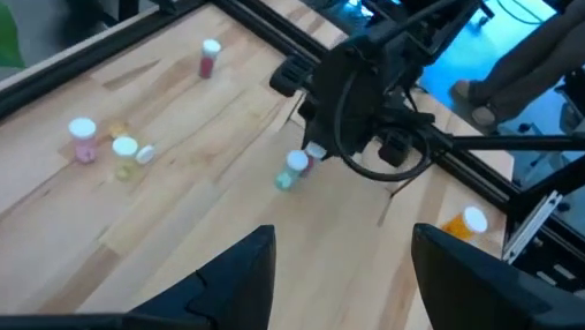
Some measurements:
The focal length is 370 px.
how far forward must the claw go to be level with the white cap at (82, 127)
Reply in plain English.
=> Estimated 317 mm.
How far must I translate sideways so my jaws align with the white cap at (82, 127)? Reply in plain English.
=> Looks like 270 mm to the left.
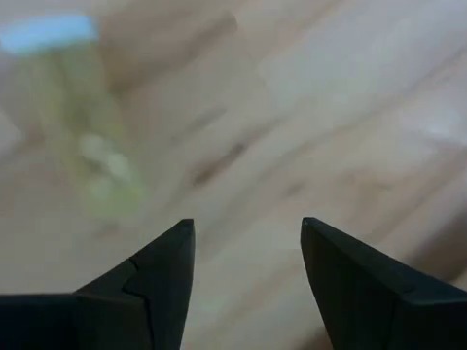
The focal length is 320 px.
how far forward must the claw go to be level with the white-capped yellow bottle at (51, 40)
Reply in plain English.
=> Estimated 19 mm.
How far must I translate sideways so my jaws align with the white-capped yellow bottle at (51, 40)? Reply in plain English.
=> Looks like 67 mm to the left.
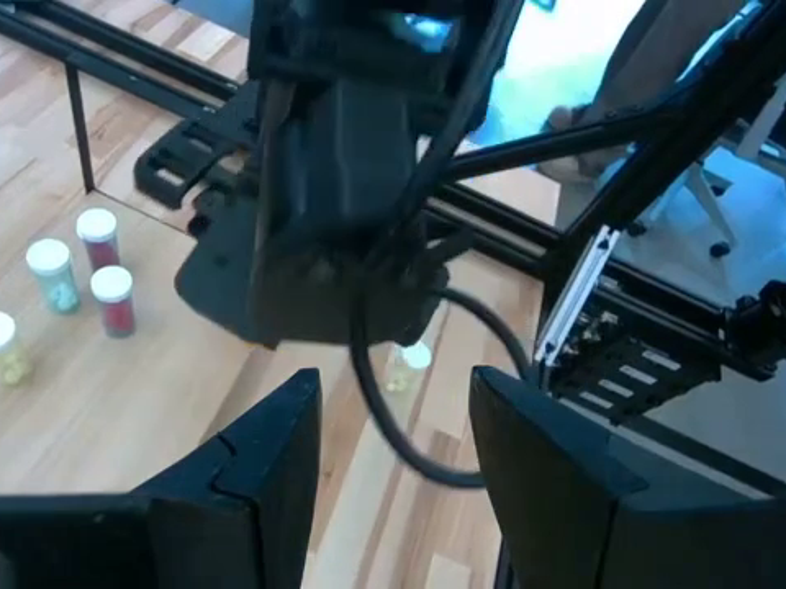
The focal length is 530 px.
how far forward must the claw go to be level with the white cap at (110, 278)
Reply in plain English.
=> Estimated 247 mm.
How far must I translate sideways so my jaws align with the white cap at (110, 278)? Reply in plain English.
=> Looks like 173 mm to the left.
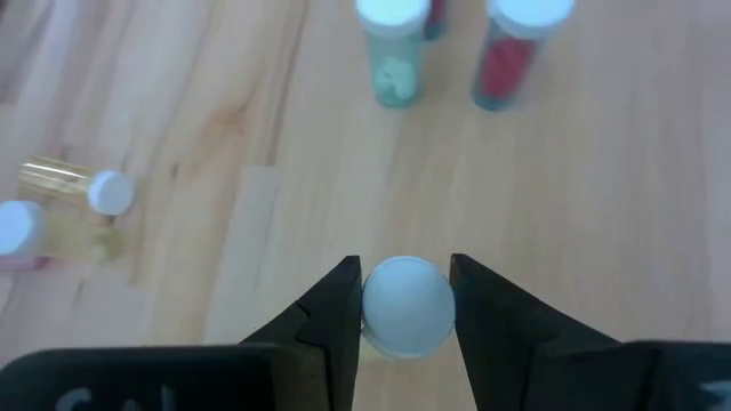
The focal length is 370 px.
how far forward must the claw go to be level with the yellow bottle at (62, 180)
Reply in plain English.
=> Estimated 139 mm.
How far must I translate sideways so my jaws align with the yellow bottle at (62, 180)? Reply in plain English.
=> Looks like 216 mm to the left.
